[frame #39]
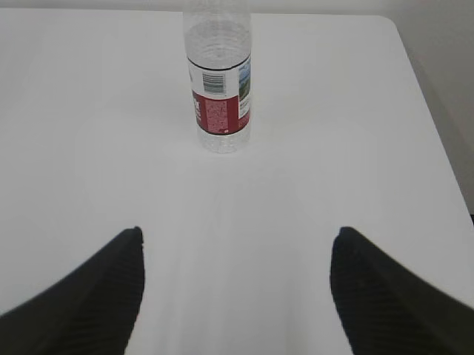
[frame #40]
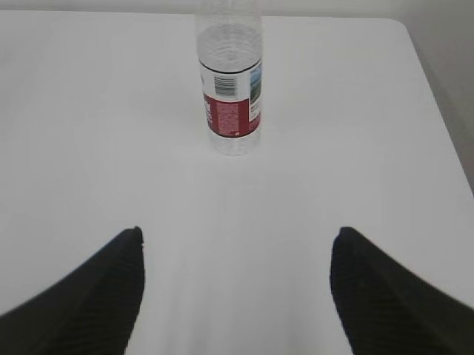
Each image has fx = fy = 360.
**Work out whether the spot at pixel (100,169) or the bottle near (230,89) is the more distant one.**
the spot at pixel (100,169)

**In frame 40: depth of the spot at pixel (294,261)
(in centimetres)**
about 35.0cm

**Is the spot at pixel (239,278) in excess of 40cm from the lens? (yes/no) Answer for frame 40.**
no

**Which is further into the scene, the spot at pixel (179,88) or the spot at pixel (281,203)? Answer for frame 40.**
the spot at pixel (179,88)

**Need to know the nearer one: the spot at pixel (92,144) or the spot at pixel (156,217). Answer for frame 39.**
the spot at pixel (156,217)

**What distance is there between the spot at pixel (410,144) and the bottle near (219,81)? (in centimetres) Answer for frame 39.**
about 24.9cm

